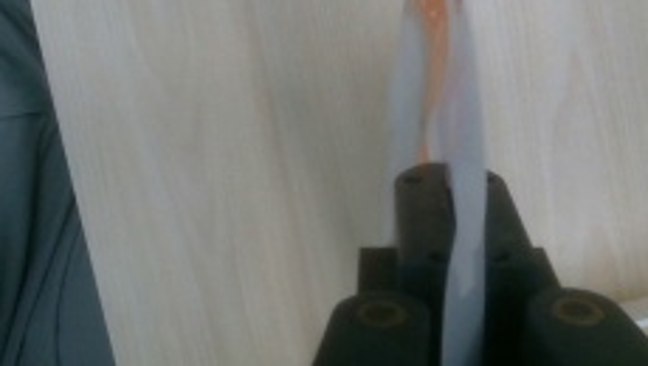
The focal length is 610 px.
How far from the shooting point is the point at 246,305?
323mm

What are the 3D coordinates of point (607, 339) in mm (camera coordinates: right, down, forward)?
(31, 17, 64)

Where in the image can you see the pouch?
(438,71)

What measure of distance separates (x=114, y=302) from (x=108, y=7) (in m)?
0.15

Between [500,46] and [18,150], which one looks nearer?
[500,46]

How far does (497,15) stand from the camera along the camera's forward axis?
293 mm

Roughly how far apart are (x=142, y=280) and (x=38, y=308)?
0.12 m

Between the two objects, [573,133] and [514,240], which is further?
[573,133]

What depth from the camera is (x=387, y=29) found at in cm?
30.1

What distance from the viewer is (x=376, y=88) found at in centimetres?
30.4

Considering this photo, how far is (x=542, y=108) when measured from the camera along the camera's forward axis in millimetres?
294

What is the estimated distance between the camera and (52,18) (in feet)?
1.06

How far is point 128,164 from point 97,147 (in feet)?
0.06

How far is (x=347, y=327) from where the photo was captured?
71 mm

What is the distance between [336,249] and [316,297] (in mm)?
27

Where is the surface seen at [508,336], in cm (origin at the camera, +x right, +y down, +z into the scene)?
(2.4, 2.0, 7.8)

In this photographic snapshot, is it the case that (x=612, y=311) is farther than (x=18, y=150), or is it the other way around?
(x=18, y=150)

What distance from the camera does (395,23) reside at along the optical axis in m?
0.30
